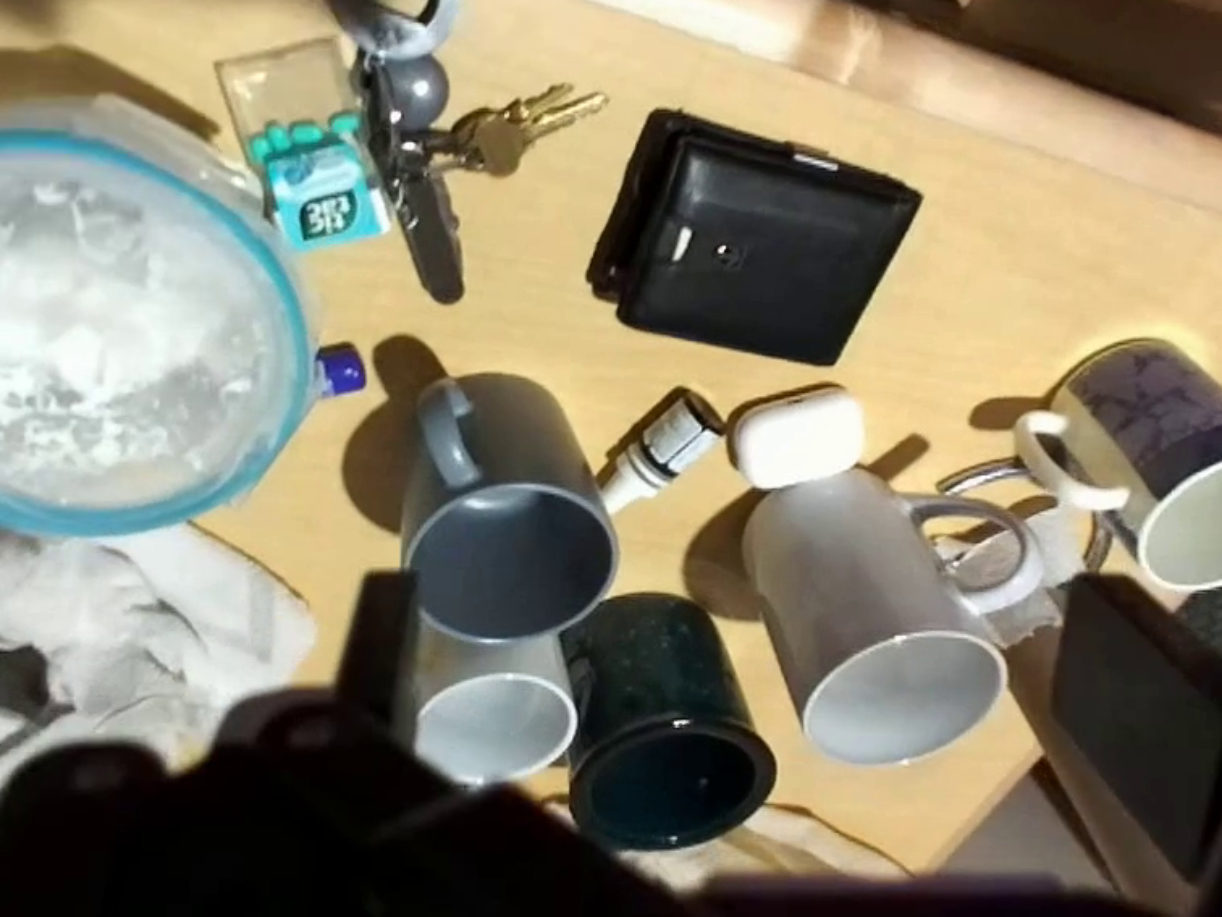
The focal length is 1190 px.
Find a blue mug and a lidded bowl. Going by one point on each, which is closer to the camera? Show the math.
Blue mug: at (673, 720), depth ≈ 56.2 cm
Lidded bowl: at (57, 332), depth ≈ 39.6 cm
Compare the depths: 39.6 < 56.2
Answer: lidded bowl
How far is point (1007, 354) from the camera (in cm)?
55.5
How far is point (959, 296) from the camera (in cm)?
53.0
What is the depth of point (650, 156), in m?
0.461
